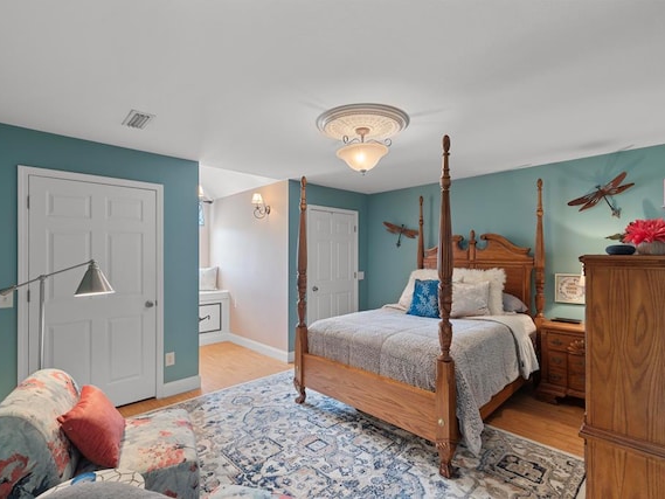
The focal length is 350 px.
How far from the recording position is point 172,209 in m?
3.50

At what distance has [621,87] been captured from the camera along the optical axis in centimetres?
194

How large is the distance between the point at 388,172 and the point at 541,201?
1.65 meters

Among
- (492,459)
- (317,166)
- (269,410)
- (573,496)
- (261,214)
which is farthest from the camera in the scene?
(261,214)

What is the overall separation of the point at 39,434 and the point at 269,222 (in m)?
3.59

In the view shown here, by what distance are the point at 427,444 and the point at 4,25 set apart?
326 cm

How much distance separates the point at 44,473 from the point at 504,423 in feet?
9.54

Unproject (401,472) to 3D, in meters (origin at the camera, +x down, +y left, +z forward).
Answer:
(1.39, -0.43, 2.16)

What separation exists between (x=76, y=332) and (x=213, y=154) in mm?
1922

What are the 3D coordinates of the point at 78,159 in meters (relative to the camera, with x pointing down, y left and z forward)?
(-0.75, 2.11, 2.99)

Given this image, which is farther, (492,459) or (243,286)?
(243,286)

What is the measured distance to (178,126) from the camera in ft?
8.74

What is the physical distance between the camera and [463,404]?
2.17 meters

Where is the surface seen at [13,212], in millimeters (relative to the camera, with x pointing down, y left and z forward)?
(-280, 2388, 2706)

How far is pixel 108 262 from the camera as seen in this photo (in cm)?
311

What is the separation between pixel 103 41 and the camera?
1.63 metres

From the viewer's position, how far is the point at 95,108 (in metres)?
2.36

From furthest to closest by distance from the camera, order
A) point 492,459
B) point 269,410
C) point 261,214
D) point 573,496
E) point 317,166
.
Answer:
point 261,214 → point 317,166 → point 269,410 → point 492,459 → point 573,496

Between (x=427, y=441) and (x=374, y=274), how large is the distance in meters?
3.02

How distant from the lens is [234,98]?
2.19m

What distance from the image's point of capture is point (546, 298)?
142 inches

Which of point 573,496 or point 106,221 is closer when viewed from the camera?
point 573,496

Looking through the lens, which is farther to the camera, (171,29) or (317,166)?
(317,166)
